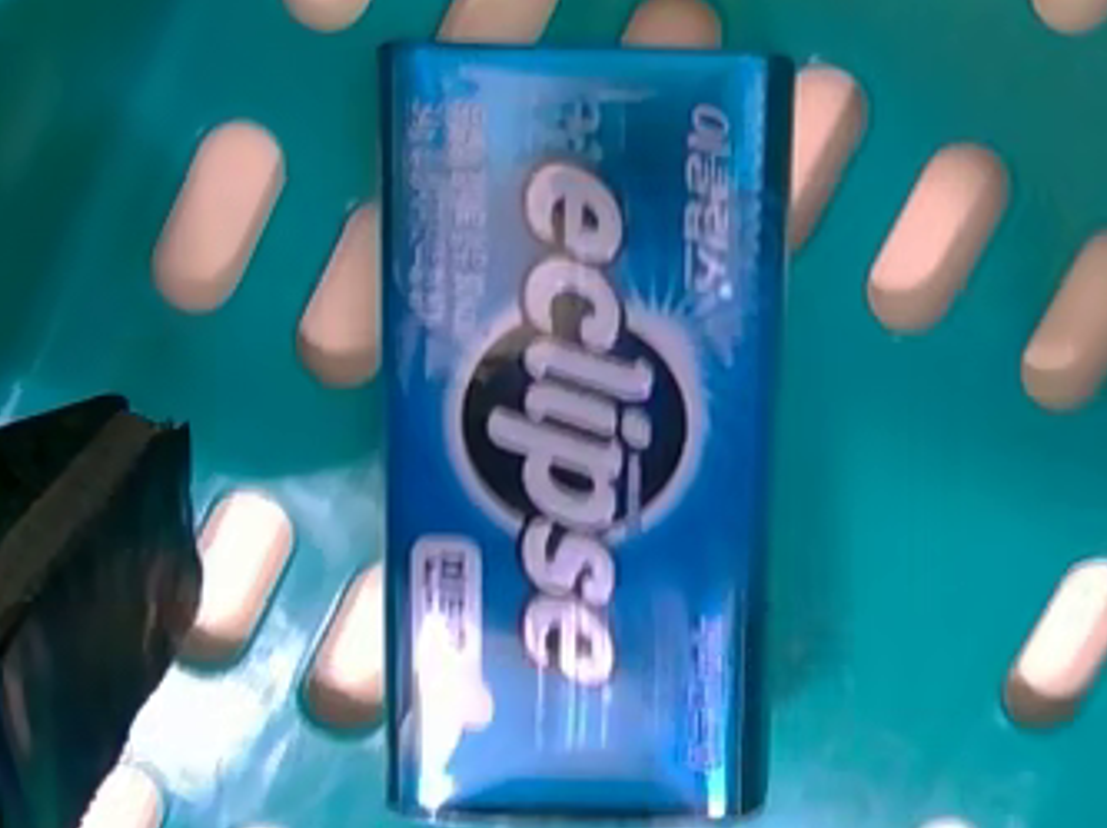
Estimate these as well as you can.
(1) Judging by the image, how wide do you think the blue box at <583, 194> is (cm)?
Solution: 3.9
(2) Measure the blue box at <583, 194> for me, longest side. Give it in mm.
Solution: 79
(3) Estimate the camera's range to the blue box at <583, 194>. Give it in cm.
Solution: 12.8
